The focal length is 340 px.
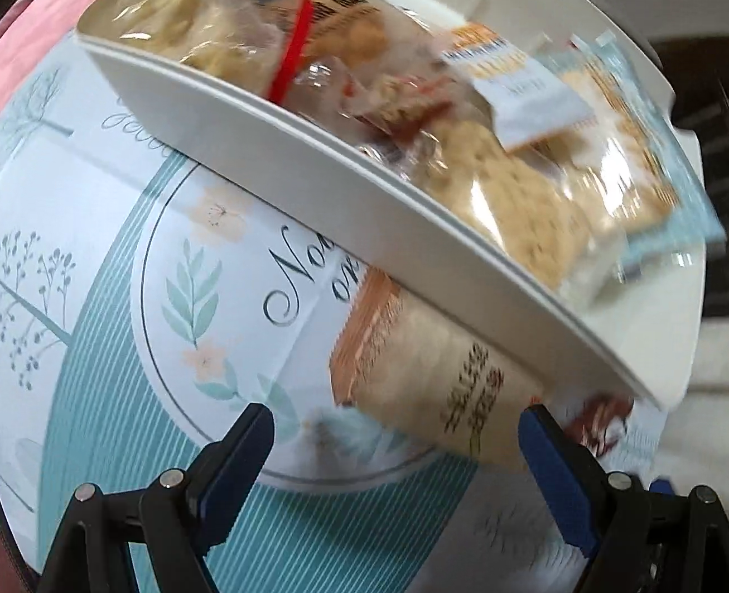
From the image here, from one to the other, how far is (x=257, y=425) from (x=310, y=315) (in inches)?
2.18

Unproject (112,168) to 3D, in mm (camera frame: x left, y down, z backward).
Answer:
(123, -63, -126)

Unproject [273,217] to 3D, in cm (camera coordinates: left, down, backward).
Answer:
(3.9, -3.3, -14.0)

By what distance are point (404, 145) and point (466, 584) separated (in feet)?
0.735

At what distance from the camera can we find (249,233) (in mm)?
137

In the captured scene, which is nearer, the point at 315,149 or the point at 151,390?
the point at 315,149

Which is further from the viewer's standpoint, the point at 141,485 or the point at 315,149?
the point at 141,485

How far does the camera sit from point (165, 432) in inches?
4.66

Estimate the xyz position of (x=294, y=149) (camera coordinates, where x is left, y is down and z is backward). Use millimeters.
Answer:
(18, -37, -81)

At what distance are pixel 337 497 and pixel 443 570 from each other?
0.245 feet

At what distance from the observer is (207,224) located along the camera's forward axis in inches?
5.28

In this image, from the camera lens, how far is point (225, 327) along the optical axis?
130 mm

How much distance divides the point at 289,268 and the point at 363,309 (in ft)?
0.115

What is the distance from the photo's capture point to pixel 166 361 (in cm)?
12.3

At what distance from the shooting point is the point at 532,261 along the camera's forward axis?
125 mm

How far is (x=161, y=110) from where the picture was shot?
0.095 meters

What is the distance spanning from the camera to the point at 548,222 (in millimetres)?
124

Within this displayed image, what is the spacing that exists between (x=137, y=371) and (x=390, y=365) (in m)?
0.106

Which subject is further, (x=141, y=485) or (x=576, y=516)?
(x=141, y=485)

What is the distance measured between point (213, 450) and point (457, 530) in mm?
127

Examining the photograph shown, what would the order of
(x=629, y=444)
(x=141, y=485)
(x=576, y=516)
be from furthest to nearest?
(x=629, y=444)
(x=141, y=485)
(x=576, y=516)

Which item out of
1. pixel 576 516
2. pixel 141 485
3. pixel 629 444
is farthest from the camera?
pixel 629 444

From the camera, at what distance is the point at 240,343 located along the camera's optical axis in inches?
5.15
